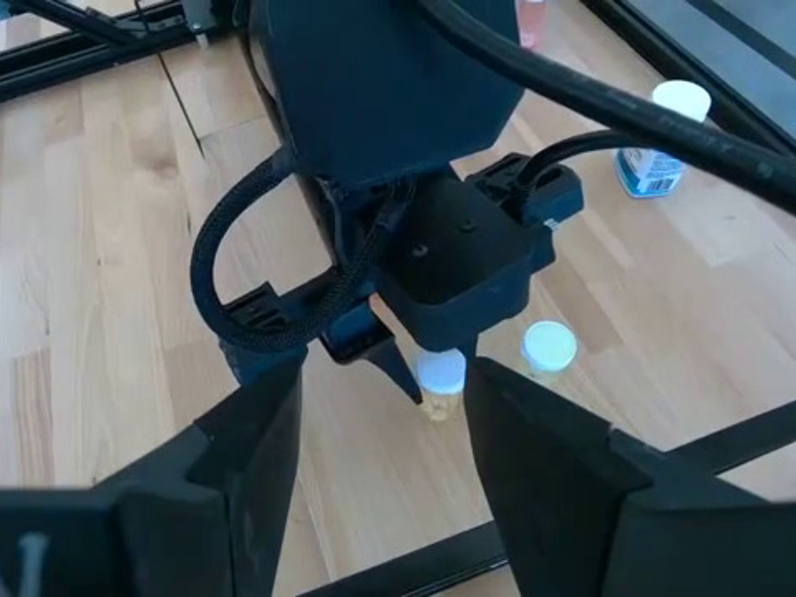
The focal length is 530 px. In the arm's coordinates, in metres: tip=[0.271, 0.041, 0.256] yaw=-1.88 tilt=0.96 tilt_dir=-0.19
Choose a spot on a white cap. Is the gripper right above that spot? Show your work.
White cap: pixel (551, 345)
Where the gripper would land: (422, 551)
Error right in the picture: about 0.078 m
Error up in the picture: about 0.089 m
Picture right, in the arm's axes = (cos(yaw), sin(yaw)) = (cos(-1.88), sin(-1.88)) = (-0.304, -0.953)
Picture up, in the arm's axes = (-sin(yaw), cos(yaw)) = (0.953, -0.304)
Move = error right * picture right + error up * picture up = 0.078 * (-0.304, -0.953) + 0.089 * (0.953, -0.304) = (0.061, -0.101) m
Goal = tip + move = (0.271, 0.041) + (0.061, -0.101) = (0.332, -0.060) m
Length of the move = sqrt(0.061^2 + (-0.101)^2) = 0.118 m
Lined up (within 0.02 m)? 0.118 >= 0.02, so no
